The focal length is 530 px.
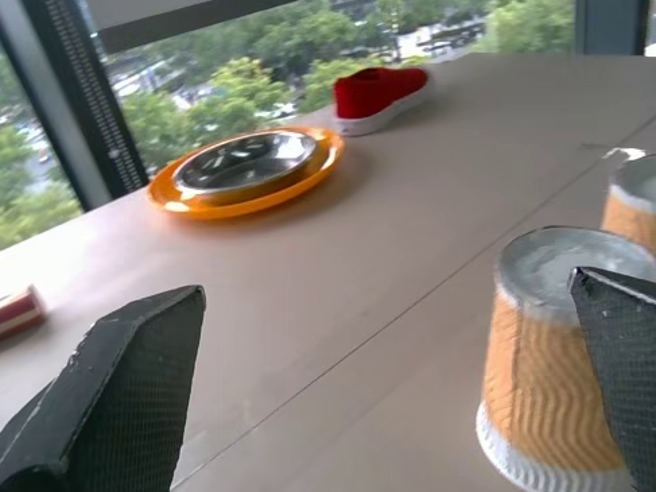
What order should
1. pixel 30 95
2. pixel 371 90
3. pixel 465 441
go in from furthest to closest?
pixel 30 95, pixel 371 90, pixel 465 441

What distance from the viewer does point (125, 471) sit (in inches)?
2.66

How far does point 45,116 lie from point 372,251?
86.4 cm

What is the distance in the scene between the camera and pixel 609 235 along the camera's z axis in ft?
0.661

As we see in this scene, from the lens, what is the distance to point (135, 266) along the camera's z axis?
461mm

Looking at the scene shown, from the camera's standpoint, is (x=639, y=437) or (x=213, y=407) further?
(x=213, y=407)

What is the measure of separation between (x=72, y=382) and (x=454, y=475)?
20.4 centimetres

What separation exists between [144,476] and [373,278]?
1.009ft

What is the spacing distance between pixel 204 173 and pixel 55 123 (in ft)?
1.850

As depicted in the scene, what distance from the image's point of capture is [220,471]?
25.8 centimetres

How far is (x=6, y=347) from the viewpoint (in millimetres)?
394

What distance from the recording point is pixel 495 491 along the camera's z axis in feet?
0.720

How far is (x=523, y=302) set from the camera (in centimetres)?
18.6

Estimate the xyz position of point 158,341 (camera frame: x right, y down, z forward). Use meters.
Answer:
(-0.026, 0.015, 0.081)

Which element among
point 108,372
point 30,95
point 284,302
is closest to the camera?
point 108,372

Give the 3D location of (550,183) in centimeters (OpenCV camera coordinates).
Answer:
(18.3, -5.1, 43.4)

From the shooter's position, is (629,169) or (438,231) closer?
(629,169)

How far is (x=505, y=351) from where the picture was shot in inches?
7.99

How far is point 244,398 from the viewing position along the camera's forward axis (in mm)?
298

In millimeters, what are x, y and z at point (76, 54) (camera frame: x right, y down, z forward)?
(-434, -330, 934)

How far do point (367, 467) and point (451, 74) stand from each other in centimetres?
63.5

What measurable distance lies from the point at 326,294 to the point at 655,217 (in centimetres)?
20.8

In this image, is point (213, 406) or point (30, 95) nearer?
point (213, 406)
